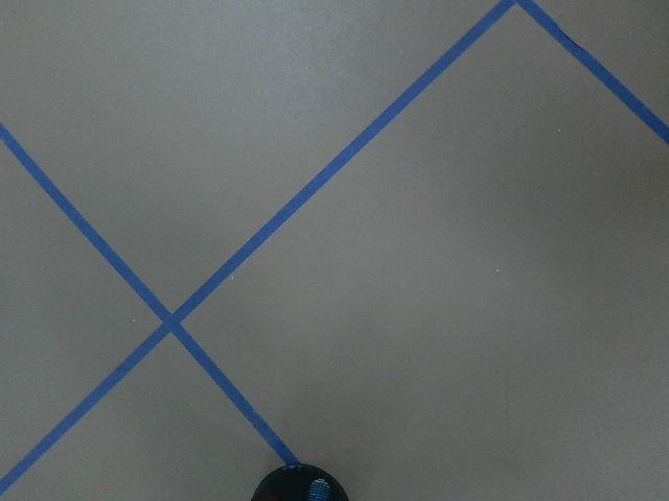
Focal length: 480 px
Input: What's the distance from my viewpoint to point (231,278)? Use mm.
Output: approximately 404 millimetres
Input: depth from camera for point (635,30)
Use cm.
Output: approximately 38 centimetres
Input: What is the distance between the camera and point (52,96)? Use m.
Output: approximately 0.43 metres
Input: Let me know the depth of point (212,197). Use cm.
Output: approximately 41 centimetres
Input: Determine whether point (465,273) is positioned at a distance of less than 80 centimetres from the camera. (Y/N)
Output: Y
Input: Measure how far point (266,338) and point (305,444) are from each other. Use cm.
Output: approximately 9 centimetres
